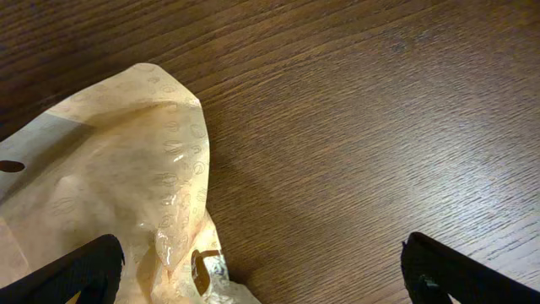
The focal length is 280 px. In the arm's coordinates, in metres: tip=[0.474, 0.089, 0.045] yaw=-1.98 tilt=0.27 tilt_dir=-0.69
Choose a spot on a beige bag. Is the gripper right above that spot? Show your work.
Beige bag: at (111, 151)
Where the gripper would land: (261, 195)
Error right in the image ≈ -0.059 m
Error up in the image ≈ 0.030 m
Image right, in the arm's axes = (cos(yaw), sin(yaw)) = (cos(-1.98), sin(-1.98)) = (-0.398, -0.917)
Image up, in the arm's axes = (-sin(yaw), cos(yaw)) = (0.917, -0.398)
Move = error right · image right + error up · image up = -0.059 · (-0.398, -0.917) + 0.030 · (0.917, -0.398) = (0.051, 0.042) m
Target = tip + move = (0.474, 0.089) + (0.051, 0.042) = (0.525, 0.131) m
Length of the move = √(0.051² + 0.042²) = 0.066 m
Lined up (within 0.02 m)? 0.066 ≥ 0.02, so no
